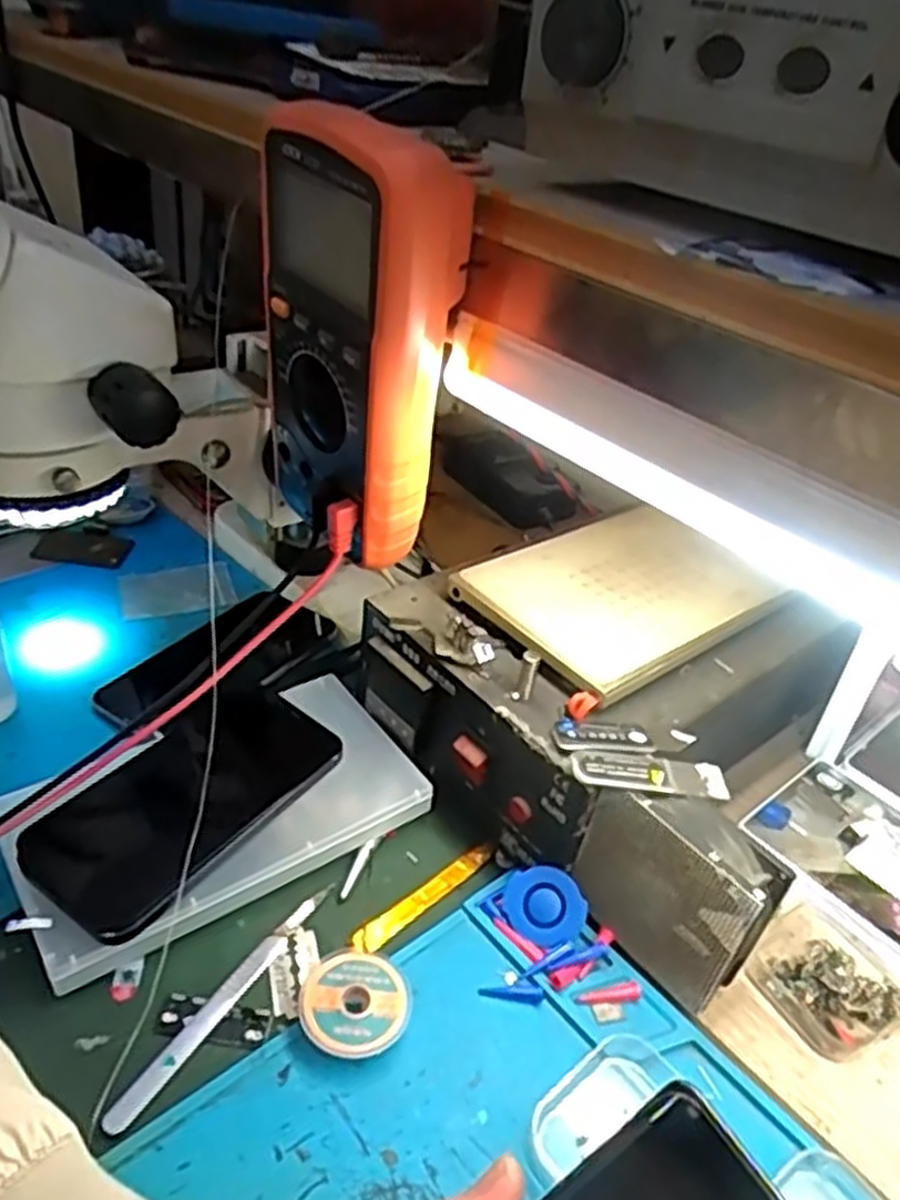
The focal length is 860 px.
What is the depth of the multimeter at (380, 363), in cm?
36.2
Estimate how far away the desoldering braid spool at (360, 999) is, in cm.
35.7
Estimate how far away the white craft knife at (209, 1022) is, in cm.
36.3
